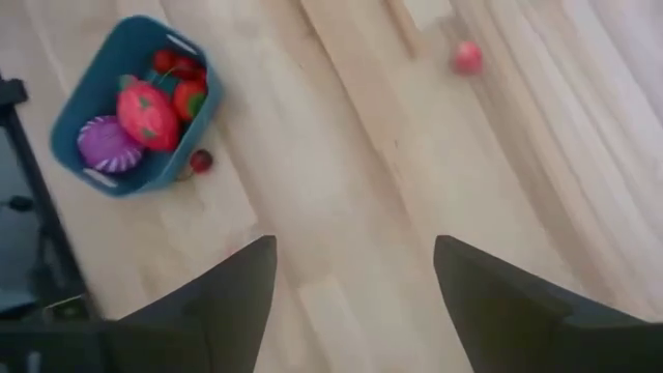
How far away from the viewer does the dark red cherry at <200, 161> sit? 33.3cm
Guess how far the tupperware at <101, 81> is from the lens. 31.7cm
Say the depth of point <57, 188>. 36.2cm
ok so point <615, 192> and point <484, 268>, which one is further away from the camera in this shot point <615, 192>
